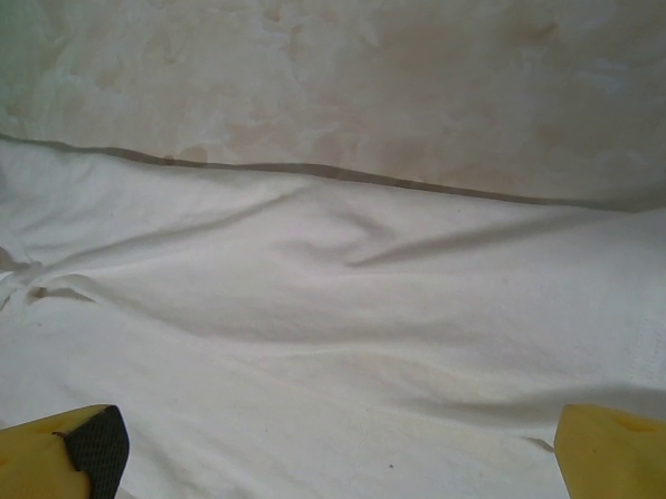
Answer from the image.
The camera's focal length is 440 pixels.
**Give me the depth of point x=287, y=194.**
~25.6 centimeters

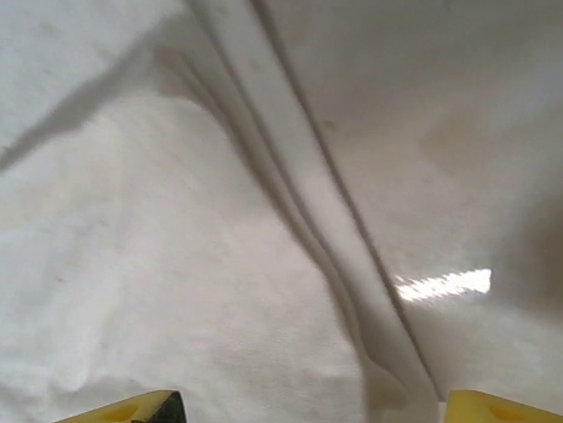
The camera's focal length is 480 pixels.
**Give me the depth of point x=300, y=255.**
~12.2 centimeters

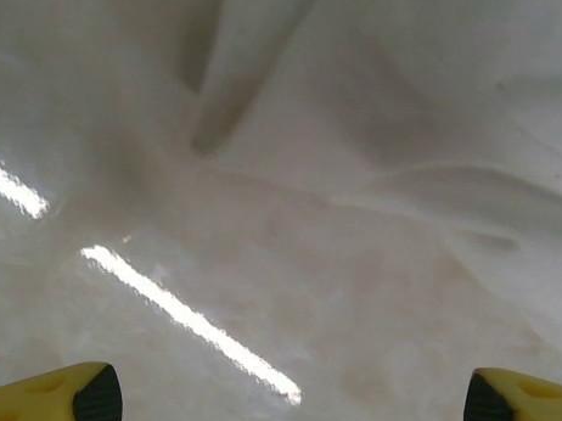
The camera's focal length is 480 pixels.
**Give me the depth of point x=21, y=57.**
~11.3 centimeters

